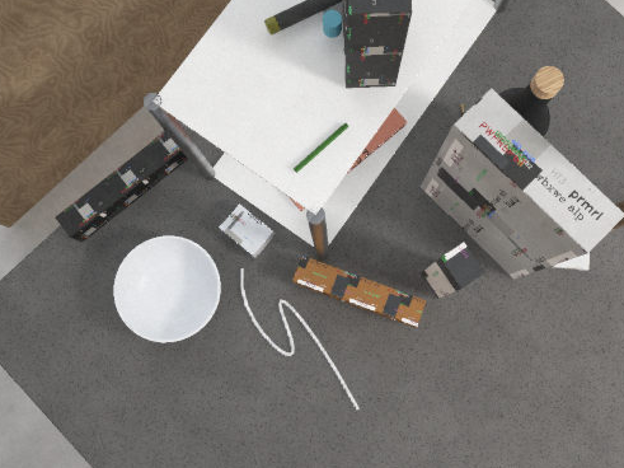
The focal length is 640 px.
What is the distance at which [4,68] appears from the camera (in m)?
1.180

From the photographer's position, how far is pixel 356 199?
958 millimetres

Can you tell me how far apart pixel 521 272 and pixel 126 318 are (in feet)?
1.816

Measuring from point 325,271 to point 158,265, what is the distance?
0.250 meters

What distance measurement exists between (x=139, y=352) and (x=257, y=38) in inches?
19.41

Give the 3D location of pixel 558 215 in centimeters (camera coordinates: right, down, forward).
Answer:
(25.7, -1.9, 66.1)

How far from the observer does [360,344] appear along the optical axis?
92.8 centimetres

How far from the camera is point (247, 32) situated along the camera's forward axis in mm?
692

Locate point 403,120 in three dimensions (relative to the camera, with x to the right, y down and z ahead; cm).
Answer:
(13.7, -17.0, 96.1)

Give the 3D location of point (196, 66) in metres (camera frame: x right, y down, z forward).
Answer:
(-0.122, -0.176, 0.688)

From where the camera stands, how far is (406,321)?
0.886 metres

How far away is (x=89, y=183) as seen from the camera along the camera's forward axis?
162.3 cm

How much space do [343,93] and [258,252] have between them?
1.107 feet

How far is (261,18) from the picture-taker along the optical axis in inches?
27.33

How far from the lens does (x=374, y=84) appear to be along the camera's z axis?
669 mm

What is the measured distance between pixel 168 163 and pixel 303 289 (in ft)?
0.880

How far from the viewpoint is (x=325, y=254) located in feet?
2.961
